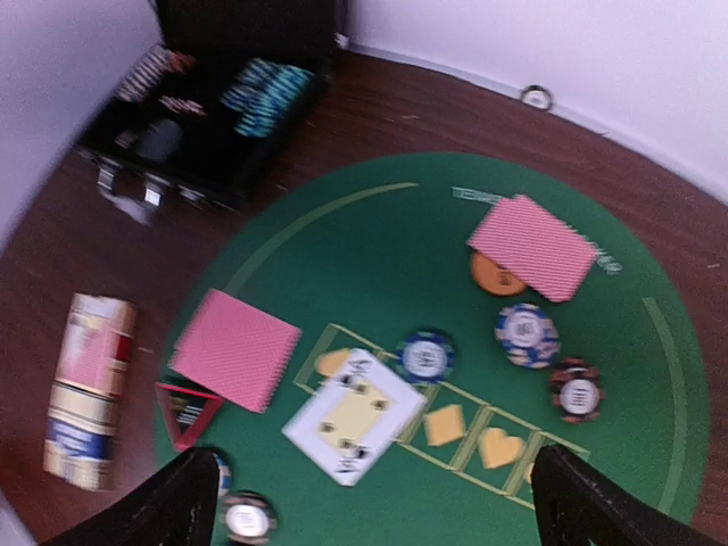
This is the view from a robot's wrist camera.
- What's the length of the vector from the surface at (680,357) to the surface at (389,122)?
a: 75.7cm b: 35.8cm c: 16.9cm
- b
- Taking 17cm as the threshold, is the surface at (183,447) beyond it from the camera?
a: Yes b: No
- a
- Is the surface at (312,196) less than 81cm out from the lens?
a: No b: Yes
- b
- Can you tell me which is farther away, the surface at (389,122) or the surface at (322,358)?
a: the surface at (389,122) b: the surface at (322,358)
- a
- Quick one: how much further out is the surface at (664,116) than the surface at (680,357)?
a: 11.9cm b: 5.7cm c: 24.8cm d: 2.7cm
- b
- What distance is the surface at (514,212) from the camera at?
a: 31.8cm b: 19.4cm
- a
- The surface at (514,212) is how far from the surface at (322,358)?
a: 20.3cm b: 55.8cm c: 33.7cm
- a
